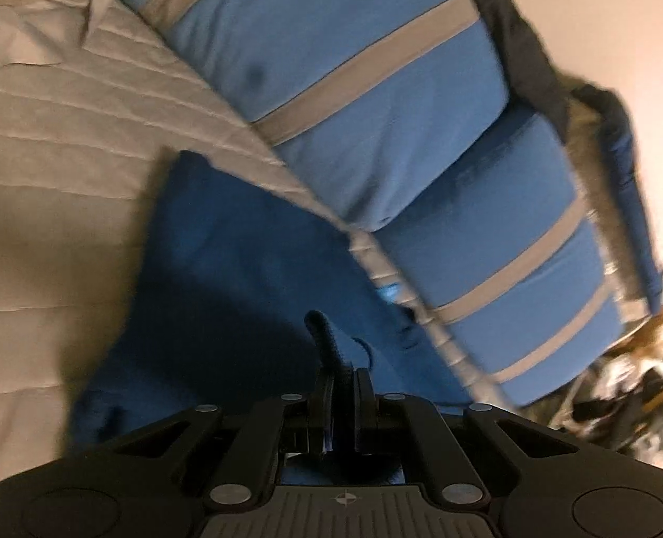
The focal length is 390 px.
point (x=432, y=313) distance from lens:
25 inches
point (x=540, y=476) camera distance:
2 inches
depth of point (x=305, y=168):
19 inches
